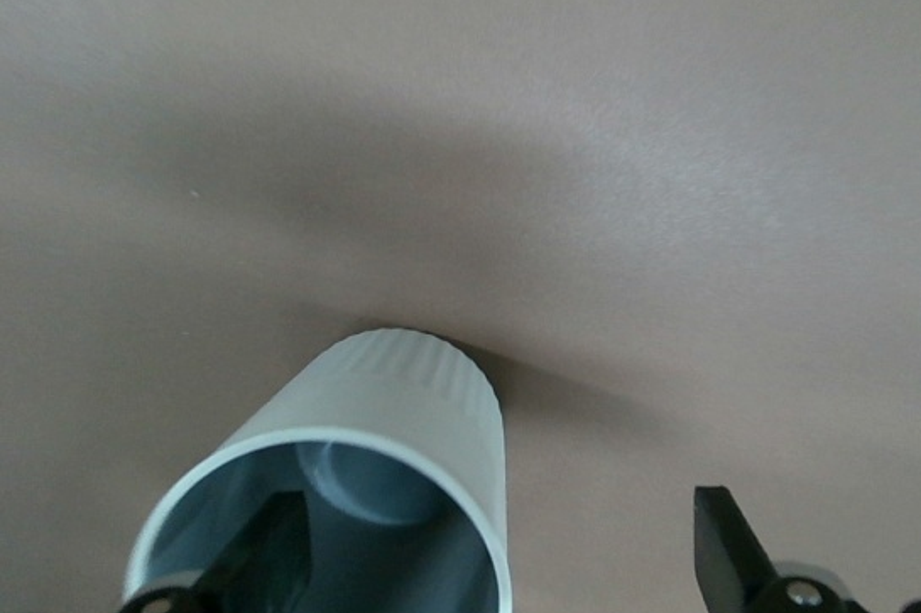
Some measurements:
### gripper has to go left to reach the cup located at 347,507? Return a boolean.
True

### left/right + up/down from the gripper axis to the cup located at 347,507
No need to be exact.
The gripper should go 6 cm left and 3 cm down.

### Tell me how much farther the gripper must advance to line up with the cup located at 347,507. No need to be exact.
Still 6 cm.

